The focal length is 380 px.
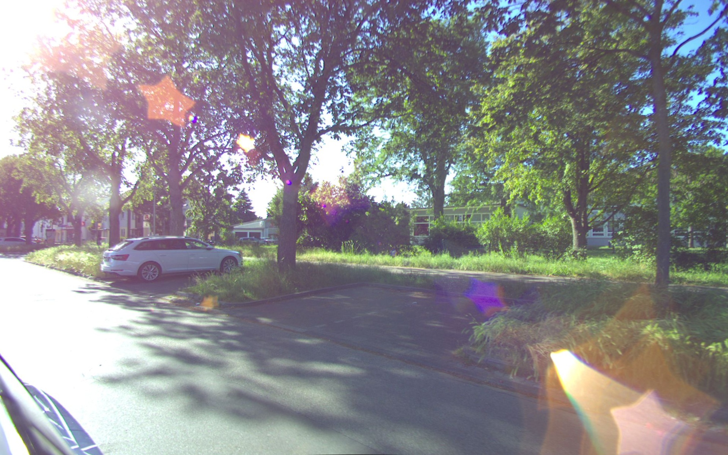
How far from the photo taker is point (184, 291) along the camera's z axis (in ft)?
33.9

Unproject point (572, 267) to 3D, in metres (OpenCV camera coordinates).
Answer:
(7.60, 1.44, 13.41)

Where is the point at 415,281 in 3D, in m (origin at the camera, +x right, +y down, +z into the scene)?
(1.65, 1.53, 10.88)

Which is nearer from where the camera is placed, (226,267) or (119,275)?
(119,275)

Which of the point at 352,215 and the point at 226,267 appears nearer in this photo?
the point at 226,267

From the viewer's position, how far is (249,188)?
44.8ft

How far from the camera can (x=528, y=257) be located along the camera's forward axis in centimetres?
1531

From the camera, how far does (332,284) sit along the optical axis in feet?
34.0

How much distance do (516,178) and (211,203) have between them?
28.1 m

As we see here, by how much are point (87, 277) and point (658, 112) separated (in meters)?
17.4

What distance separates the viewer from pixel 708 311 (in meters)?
4.99

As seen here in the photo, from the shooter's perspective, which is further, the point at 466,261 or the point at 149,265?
the point at 466,261

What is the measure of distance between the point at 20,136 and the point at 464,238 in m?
21.7

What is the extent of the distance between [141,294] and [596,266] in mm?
14379

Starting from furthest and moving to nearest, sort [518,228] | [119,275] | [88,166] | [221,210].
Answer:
[221,210]
[88,166]
[518,228]
[119,275]

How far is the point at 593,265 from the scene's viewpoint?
12882mm

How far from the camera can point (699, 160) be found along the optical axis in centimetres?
1085

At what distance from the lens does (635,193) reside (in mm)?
13463

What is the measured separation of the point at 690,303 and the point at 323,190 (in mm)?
19856

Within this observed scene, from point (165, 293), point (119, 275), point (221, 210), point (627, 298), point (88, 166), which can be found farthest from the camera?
point (221, 210)

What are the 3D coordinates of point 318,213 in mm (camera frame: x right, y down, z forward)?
(-2398, -751, 22879)

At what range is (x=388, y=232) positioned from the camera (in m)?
21.9

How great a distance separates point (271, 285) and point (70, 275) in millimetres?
11638
